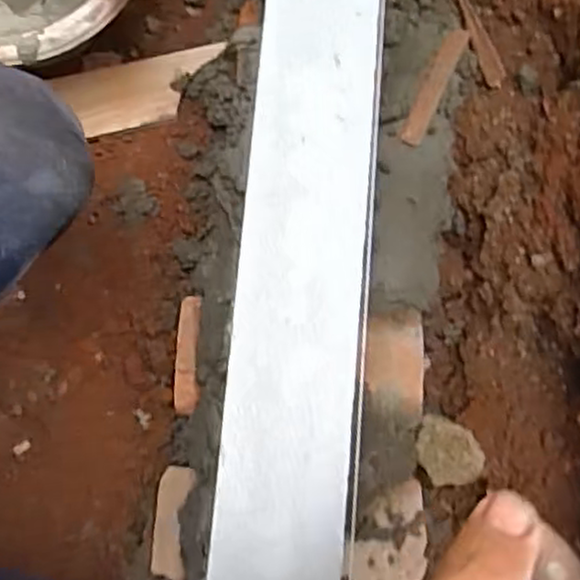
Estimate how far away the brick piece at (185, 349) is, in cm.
67.1
